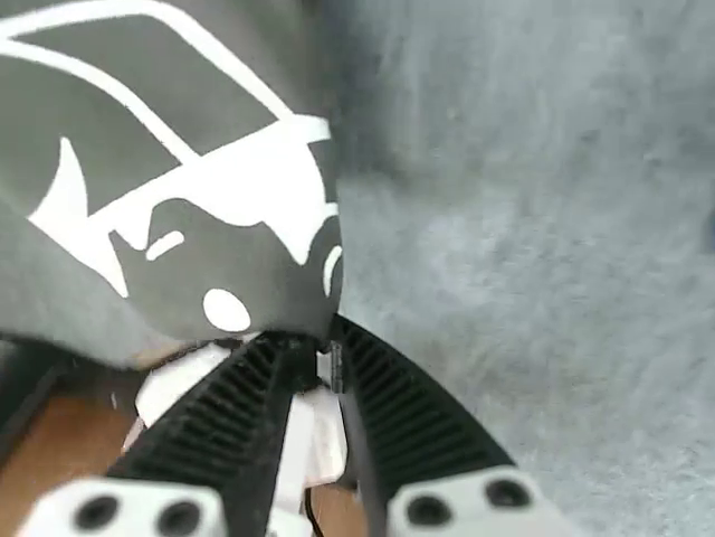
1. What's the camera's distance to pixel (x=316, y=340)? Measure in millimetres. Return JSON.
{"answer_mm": 131}
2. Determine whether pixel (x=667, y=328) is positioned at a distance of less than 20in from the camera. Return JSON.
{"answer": true}
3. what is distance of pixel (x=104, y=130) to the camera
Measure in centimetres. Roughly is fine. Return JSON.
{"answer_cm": 11}
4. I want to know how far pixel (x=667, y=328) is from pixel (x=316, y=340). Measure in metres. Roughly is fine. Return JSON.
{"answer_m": 0.14}
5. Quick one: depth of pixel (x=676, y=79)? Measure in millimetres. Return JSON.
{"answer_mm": 141}
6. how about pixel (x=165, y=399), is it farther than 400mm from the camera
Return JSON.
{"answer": false}
